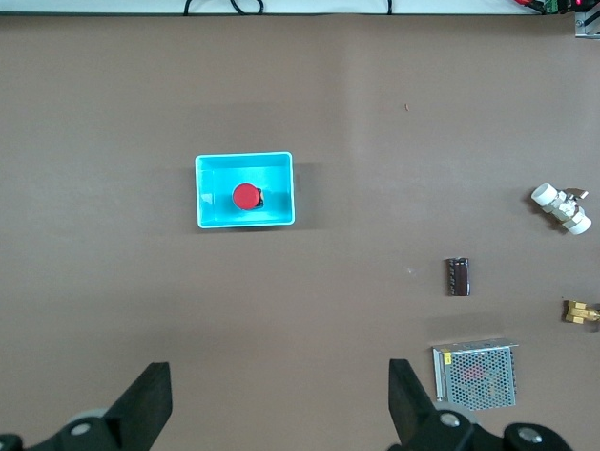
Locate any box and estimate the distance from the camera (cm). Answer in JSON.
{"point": [211, 191], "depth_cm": 61.5}
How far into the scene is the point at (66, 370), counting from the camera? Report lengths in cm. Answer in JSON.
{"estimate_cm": 61.8}
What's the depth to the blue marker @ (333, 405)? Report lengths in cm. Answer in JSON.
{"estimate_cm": null}
